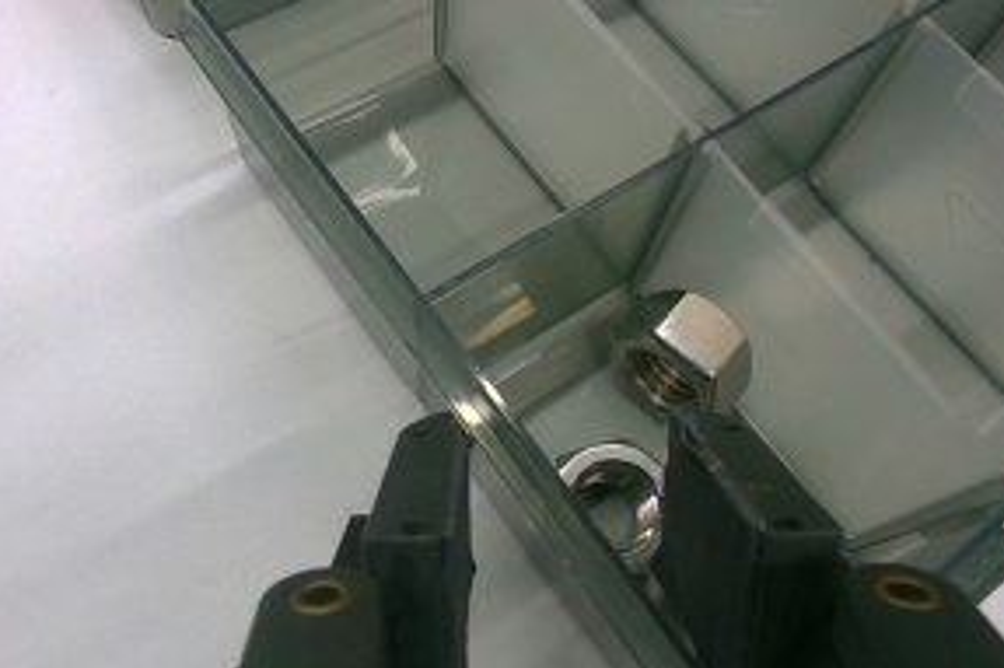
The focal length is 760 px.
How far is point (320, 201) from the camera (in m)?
0.102
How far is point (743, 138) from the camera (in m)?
0.117
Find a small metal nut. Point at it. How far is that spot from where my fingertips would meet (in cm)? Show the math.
Where the fingertips would meet: at (575, 470), depth ≈ 11.4 cm
Small metal nut: at (683, 354), depth ≈ 11.9 cm
Ahead = object depth − fingertip depth = 11.9 − 11.4 = 0.5 cm
Right of the fingertips ≈ 1.8 cm
Down from the fingertips ≈ -1.8 cm
Distance = √(ahead² + right² + down²) = √(0.5² + 1.8² + (-1.8)²) = 2.6 cm
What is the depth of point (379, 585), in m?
0.067
